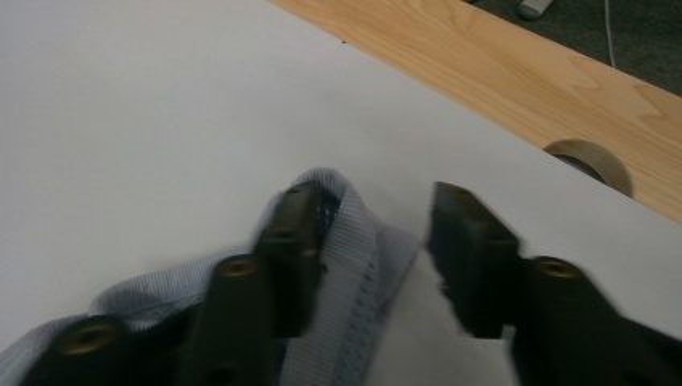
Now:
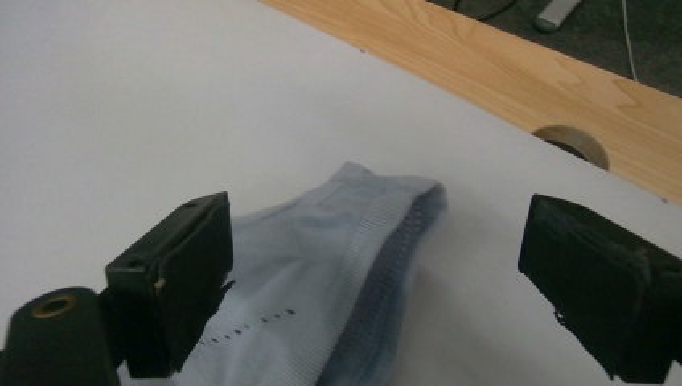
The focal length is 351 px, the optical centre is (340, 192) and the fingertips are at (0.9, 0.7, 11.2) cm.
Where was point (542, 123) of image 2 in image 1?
[556, 135]
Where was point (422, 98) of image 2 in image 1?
[416, 104]
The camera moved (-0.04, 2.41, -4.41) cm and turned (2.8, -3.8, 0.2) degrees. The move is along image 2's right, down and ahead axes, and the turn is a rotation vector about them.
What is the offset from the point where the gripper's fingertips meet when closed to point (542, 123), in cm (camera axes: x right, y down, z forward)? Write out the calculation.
Match in image 1: (556, 135)
Lens distortion: small
Corrected for the turn = (556, 135) rotated by (-2.8, 3.8, -0.2) degrees = (588, 150)
Disparity in x = 588 - 542 = 46 px
Pixels from centre = 588 - 340 = 248 px
Depth = (focal length · move right - pixels from centre · move ahead) / disparity = (351 · (-0.04) - 248 · (-4.41)) / 46 = (-14.04 - (-1093.68)) / 46 = 1079.64 / 46 = 23.5 cm
Right of the camera ≈ 13.7 cm
Down from the camera ≈ -4.7 cm
Offset = (right, down, depth) - fingertips = (13.7, -4.7, 23.5) - (0.9, 0.7, 11.2) = (12.8, -5.4, 12.3) cm
Between the fingers? no
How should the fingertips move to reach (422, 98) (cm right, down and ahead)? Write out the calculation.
Match in image 1: (416, 104)
Lens distortion: small
Corrected for the turn = (416, 104) rotated by (-2.8, 3.8, -0.2) degrees = (439, 120)
Disparity in y = 120 - 98 = 22 px
Pixels from centre = 120 - 192 = -72 px
Depth = (focal length · move down - pixels from centre · move ahead) / disparity = (351 · 2.41 - (-72) · (-4.41)) / 22 = (845.91 - 317.52) / 22 = 528.39 / 22 = 24.0 cm
Right of the camera = (x - centre x) · depth / focal length = (422 - 340) · 24.0 / 351 = 5.6 cm
Down from the camera = (y - centre y) · depth / focal length = (98 - 192) · 24.0 / 351 = -6.4 cm
Offset = (right, down, depth) - fingertips = (5.6, -6.4, 24.0) - (0.9, 0.7, 11.2) = (4.7, -7.1, 12.8) cm
Between the fingers? no
